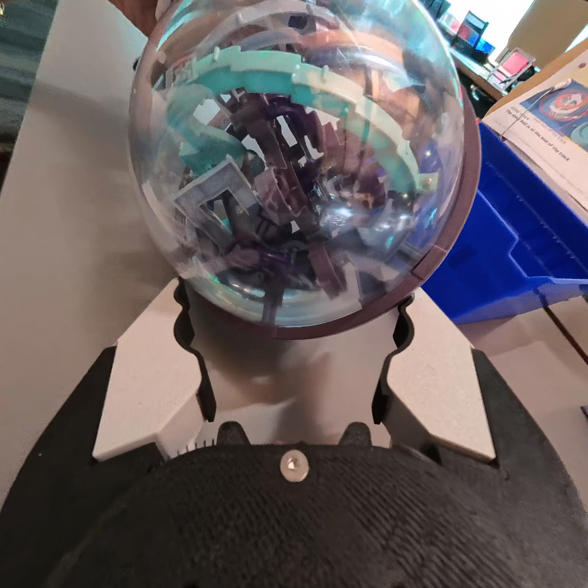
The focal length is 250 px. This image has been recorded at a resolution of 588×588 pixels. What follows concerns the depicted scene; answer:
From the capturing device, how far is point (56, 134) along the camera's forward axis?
0.625 ft

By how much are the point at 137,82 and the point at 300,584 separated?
0.146m

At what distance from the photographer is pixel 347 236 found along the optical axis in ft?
0.283

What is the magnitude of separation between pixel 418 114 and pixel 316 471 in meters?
0.104

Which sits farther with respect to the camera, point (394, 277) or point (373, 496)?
point (394, 277)

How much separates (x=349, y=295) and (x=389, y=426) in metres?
0.046

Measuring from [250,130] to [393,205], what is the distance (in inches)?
2.08

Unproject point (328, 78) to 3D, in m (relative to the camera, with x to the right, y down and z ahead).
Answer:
(0.010, -0.063, 0.073)

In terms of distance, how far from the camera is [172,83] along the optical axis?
8.3cm

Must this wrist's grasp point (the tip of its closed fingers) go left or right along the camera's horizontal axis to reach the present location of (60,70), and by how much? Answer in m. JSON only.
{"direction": "left", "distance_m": 0.215}

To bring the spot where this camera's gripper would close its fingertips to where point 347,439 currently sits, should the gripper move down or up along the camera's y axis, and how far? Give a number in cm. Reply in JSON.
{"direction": "down", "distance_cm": 4.8}

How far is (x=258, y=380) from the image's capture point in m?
0.156

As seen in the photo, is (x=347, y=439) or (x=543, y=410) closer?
(x=347, y=439)

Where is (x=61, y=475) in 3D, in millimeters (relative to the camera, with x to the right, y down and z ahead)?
(-48, 38, 51)

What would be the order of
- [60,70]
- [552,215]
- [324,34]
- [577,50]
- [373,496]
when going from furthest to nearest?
[577,50] > [552,215] > [60,70] > [324,34] > [373,496]

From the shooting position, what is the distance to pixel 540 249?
0.306 metres

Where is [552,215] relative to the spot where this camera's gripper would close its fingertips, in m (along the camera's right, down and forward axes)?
(0.311, -0.080, 0.145)

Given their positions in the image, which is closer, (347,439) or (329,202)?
(347,439)

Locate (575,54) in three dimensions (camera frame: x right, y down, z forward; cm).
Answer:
(37.7, -32.0, 33.0)

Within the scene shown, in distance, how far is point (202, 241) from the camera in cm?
9.2

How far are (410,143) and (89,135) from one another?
0.830 feet

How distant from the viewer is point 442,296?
22.3 centimetres

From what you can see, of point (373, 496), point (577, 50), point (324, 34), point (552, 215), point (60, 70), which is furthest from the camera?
point (577, 50)

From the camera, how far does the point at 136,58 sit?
0.931 feet

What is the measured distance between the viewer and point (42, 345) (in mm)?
124

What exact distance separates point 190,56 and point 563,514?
150 millimetres

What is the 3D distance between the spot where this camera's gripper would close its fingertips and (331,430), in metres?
0.105
